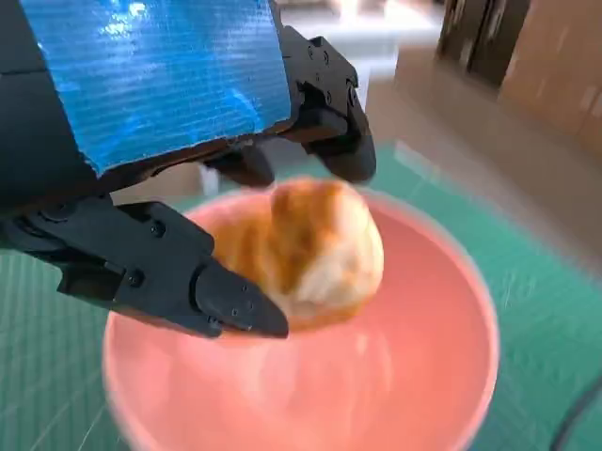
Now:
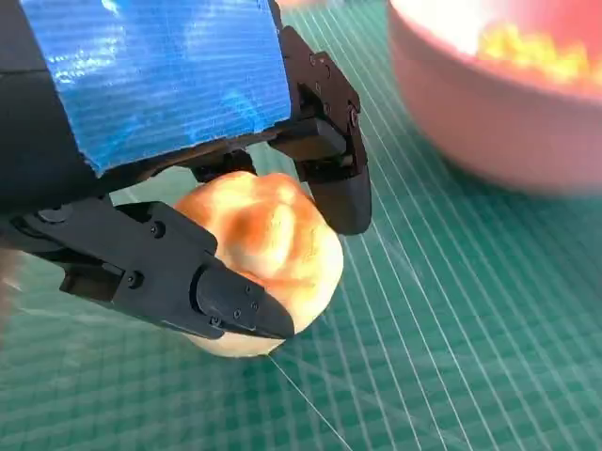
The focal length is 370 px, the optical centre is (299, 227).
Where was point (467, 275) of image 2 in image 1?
out of view
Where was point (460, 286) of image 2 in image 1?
out of view
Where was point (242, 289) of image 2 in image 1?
on the gripper
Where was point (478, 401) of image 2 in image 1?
out of view
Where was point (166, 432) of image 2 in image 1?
out of view
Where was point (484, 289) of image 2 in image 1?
out of view
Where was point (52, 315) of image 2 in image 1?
out of view
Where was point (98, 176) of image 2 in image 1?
on the gripper
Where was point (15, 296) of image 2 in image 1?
out of view
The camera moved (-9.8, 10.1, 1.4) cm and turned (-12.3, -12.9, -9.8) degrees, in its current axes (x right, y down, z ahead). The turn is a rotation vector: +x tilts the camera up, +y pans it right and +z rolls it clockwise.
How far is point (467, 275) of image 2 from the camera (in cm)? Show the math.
In image 1: out of view, so can't triangulate
Depth by eye ~ 20.0 cm
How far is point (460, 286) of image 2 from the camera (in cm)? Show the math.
In image 1: out of view, so can't triangulate
Depth by eye ~ 19.6 cm
